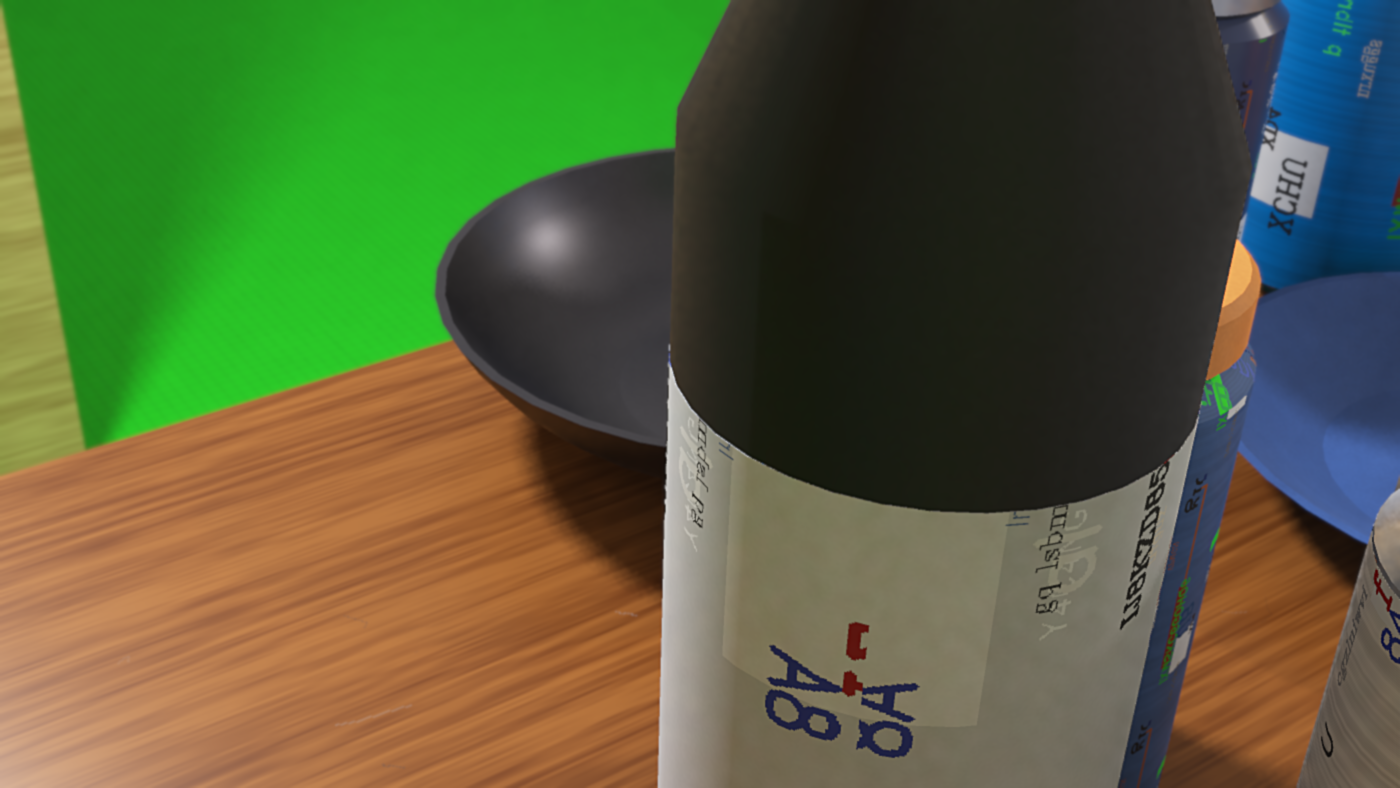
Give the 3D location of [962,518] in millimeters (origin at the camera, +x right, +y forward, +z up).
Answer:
(33, 220, -16)

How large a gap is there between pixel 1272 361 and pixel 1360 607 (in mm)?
279

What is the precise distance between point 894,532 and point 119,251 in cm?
221.8

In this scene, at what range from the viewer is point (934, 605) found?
0.228 m

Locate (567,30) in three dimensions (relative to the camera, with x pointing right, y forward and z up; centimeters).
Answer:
(-23.0, 302.0, 63.0)

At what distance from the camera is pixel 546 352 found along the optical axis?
0.519 metres

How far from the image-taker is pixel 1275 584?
45.3cm

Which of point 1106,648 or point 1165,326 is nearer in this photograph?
point 1165,326

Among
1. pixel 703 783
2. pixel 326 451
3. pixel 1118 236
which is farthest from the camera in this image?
pixel 326 451

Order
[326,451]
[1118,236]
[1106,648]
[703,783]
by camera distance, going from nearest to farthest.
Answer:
[1118,236], [1106,648], [703,783], [326,451]

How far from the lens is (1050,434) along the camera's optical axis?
0.705 ft

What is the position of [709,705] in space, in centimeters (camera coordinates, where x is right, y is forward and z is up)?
(0.1, 25.8, -4.6)

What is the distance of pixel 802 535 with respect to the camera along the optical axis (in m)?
0.229

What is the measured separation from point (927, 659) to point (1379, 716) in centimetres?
7.0

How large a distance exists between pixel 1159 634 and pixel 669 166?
11.06 inches

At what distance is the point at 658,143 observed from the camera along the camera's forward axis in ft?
8.631

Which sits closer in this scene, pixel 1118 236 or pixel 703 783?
pixel 1118 236

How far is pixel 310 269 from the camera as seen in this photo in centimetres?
226.2

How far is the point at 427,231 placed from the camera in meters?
2.363

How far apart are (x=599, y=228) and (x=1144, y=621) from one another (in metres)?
0.336

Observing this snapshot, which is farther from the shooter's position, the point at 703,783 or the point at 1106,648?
the point at 703,783

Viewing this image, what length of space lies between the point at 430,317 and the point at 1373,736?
77.49 inches

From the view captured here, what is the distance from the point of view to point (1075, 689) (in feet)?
0.797
